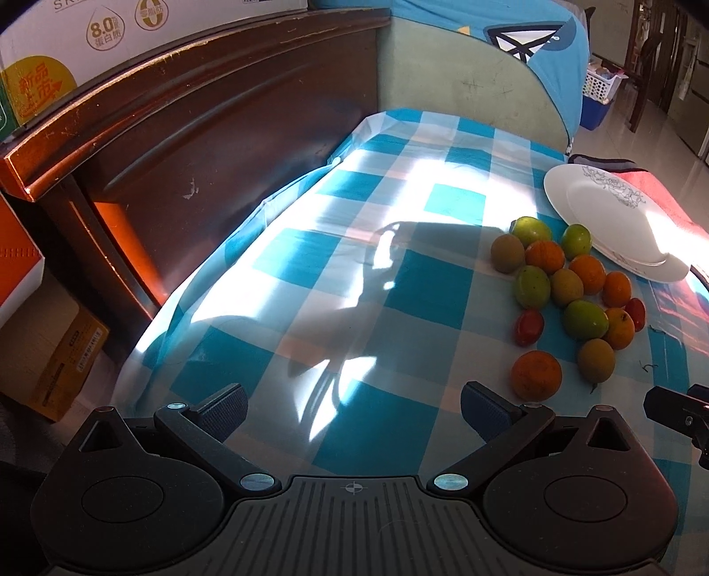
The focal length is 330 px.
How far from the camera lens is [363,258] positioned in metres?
0.258

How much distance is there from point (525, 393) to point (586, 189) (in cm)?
30.0

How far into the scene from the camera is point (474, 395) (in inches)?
4.79

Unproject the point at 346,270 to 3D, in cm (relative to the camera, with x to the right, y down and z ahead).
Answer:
(-0.7, -2.7, 25.1)

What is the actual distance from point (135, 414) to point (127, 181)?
0.487 ft

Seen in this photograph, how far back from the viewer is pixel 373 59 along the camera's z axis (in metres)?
0.377

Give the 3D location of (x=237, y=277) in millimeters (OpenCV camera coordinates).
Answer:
(-94, -23, 250)

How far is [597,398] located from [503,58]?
17.08 inches

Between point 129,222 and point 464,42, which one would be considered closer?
point 129,222

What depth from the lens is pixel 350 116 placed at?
0.385 metres

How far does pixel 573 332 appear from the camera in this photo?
0.634 ft

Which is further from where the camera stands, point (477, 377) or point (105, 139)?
point (477, 377)

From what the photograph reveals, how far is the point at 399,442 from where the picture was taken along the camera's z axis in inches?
6.78

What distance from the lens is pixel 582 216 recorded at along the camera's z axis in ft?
0.921

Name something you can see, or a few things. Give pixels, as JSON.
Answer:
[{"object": "floor", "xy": [648, 151]}]

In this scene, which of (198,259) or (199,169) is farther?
(198,259)

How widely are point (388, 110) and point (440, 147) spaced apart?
116mm

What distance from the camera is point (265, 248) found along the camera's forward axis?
27.0cm
